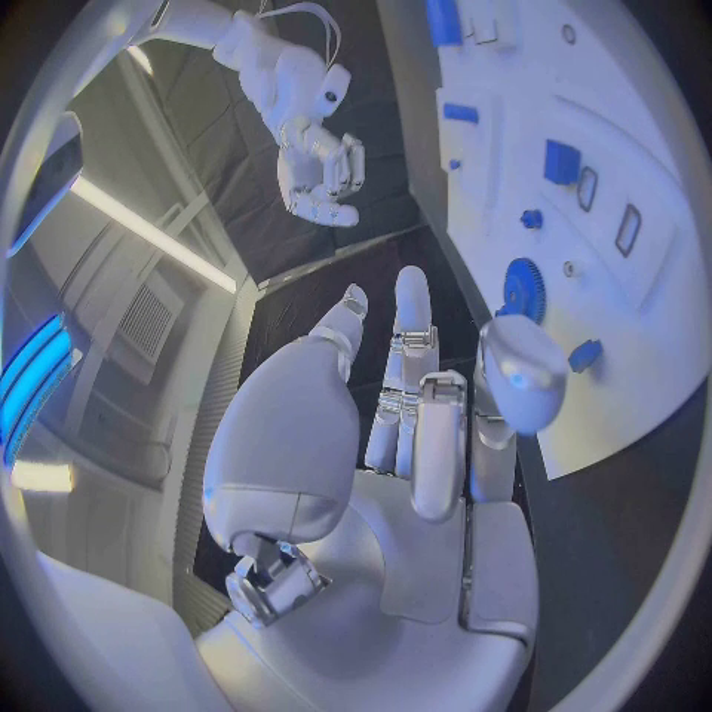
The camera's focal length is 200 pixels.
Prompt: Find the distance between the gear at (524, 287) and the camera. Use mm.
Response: 150 millimetres

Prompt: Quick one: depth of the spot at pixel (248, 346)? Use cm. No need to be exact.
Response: 115 centimetres

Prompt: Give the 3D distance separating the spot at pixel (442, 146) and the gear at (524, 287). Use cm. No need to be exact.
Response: 24 centimetres

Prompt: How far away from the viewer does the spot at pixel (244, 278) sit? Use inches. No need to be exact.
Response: 68 inches

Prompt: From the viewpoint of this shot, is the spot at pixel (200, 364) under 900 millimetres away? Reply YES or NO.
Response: NO

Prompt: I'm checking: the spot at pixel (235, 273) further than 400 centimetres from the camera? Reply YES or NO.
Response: NO

